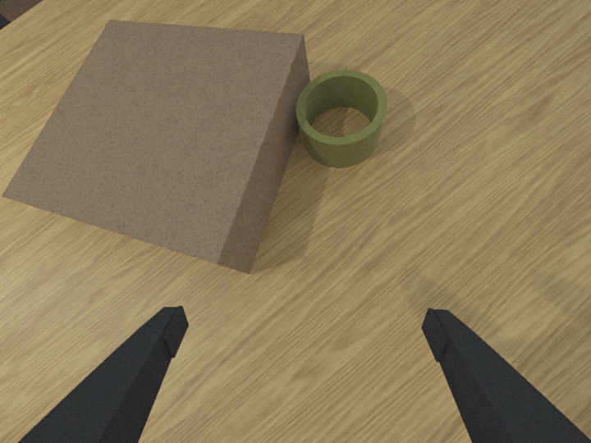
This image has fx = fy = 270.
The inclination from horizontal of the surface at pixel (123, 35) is 0°.
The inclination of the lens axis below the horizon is 71°.
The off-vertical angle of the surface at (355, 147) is 0°.
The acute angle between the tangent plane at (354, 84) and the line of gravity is 0°.
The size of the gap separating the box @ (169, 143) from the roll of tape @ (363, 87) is 0.4 centimetres.
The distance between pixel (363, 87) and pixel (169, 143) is 20.9 centimetres.
